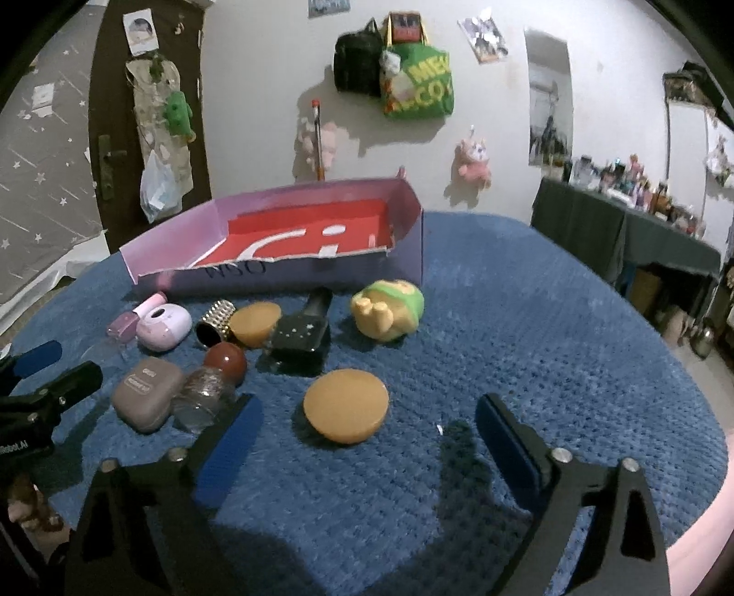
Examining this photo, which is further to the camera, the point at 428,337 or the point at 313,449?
the point at 428,337

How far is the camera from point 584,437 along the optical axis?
0.330 feet

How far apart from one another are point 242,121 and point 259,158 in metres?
0.25

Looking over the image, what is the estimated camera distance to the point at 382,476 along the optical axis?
103mm

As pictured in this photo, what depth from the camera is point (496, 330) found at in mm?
178

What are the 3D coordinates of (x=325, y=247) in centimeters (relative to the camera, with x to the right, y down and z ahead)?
(-5.0, -8.3, 32.4)

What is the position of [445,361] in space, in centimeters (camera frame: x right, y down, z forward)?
(4.5, 2.5, 15.8)

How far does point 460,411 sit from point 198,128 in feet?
5.58

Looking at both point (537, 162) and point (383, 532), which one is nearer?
point (383, 532)

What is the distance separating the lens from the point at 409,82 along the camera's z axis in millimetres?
861

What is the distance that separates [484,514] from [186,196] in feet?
5.11

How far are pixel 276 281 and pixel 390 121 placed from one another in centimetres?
128.3

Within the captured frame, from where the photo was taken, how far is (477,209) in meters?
1.33

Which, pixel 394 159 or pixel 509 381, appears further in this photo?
pixel 394 159

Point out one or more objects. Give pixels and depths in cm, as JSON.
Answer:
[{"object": "black bottle", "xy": [303, 337], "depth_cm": 15.3}, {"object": "tan dome-shaped puff", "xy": [347, 406], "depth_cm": 11.6}, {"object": "brown round cap", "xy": [227, 360], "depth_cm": 13.9}, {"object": "yellow-green toy", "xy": [388, 312], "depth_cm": 15.6}]

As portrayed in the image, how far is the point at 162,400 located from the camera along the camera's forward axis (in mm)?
120

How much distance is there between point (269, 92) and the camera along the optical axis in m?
1.01

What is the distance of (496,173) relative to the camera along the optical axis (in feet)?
3.96
